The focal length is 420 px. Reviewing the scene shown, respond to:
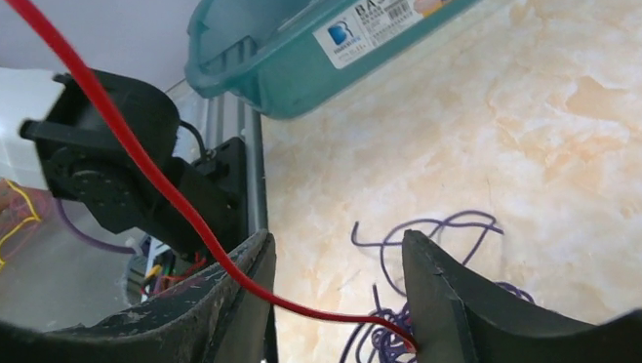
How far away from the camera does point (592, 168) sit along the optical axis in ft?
0.723

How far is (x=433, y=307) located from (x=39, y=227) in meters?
0.617

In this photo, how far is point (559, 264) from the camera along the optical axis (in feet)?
0.668

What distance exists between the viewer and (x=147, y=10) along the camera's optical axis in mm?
540

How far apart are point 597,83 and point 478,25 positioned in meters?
0.121

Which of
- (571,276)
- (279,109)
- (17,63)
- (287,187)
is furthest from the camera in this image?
(17,63)

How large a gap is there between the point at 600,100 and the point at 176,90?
0.528 meters

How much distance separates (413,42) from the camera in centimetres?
36.3

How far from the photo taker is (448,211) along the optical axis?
0.845 ft

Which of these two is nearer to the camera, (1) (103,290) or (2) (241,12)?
(1) (103,290)

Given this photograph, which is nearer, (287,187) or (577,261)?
(577,261)

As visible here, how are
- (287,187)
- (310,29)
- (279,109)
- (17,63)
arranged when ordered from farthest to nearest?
1. (17,63)
2. (279,109)
3. (287,187)
4. (310,29)

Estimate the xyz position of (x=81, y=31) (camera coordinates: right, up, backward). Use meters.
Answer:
(-0.300, 0.189, -0.550)

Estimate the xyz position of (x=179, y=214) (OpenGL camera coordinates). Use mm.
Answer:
(-105, -24, -323)

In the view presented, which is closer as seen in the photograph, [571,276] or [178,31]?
[571,276]

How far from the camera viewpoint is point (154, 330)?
65 mm

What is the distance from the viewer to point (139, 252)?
1.354 ft

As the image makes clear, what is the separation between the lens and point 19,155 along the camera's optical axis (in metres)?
0.263

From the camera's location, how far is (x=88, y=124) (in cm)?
27.2

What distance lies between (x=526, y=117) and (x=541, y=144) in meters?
0.025

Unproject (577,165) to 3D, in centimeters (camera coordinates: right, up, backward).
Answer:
(14.4, 0.9, -22.6)

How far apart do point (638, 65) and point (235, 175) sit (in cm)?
31.6

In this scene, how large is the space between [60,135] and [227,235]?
0.138 m
